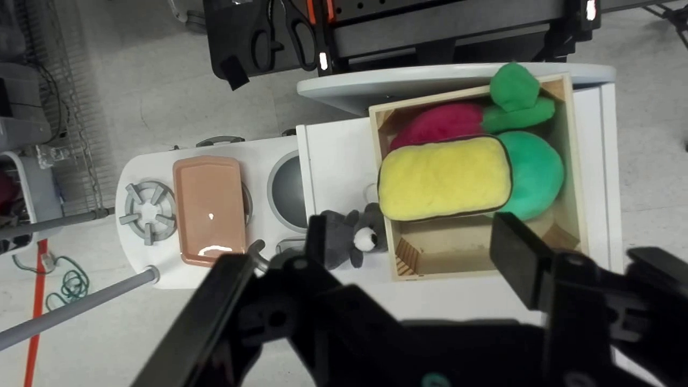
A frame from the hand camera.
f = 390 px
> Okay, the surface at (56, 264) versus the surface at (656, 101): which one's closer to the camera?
surface at (656, 101)
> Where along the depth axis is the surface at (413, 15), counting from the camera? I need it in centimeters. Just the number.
44.7
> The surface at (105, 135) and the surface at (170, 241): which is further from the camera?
surface at (105, 135)
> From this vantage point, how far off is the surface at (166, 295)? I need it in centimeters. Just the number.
147.5
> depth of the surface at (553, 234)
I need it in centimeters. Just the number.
30.8
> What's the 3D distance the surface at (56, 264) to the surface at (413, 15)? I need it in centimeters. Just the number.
168.8
